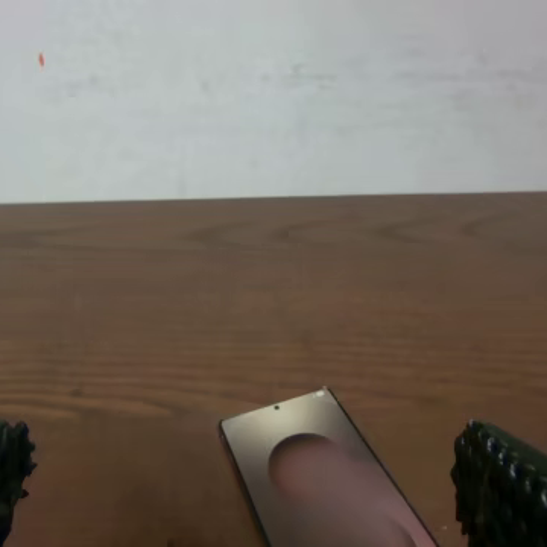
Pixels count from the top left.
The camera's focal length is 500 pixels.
- the phone at 325,500 offset left or right: 43 mm right
- gripper advance to level with the phone at 325,500: 106 mm
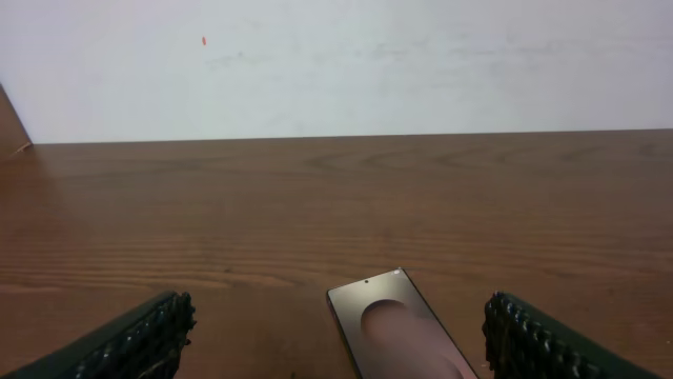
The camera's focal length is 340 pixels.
- the phone at 401,346 offset left or right: 47 mm right
- gripper advance to level with the phone at 401,346: 106 mm
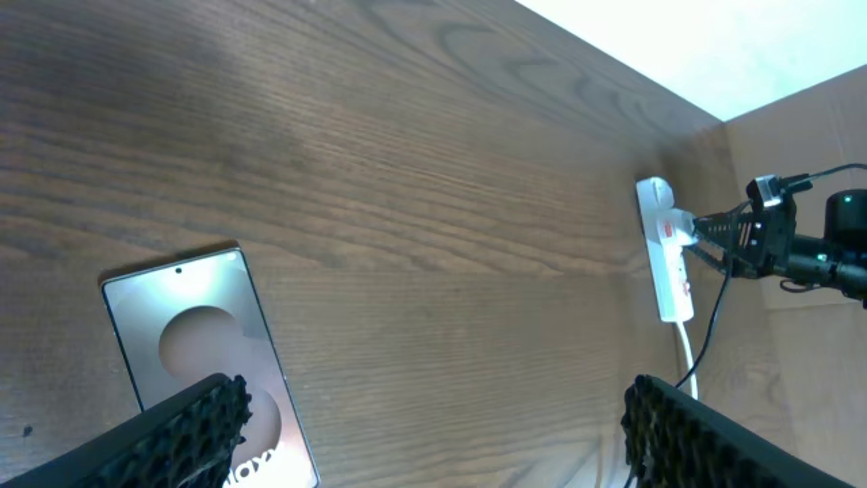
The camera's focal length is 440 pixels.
- the phone at 184,311 offset left or right: 147 mm left
- gripper advance to level with the phone at 184,311: 141 mm
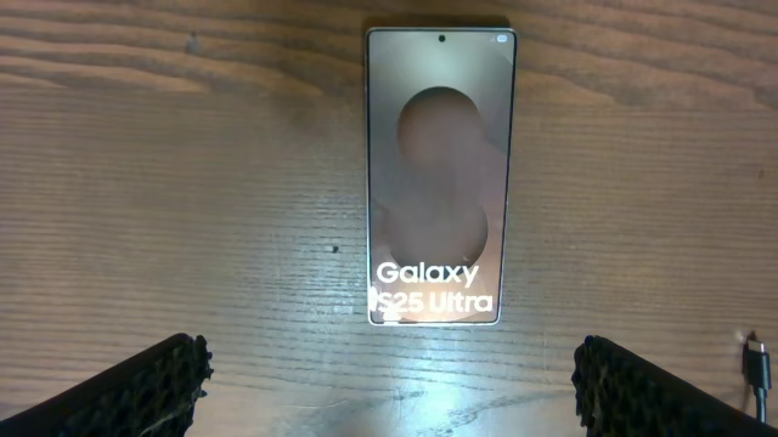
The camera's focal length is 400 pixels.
- the phone at 441,68 offset left or right: 25 mm right
- gripper advance to level with the phone at 441,68: 142 mm
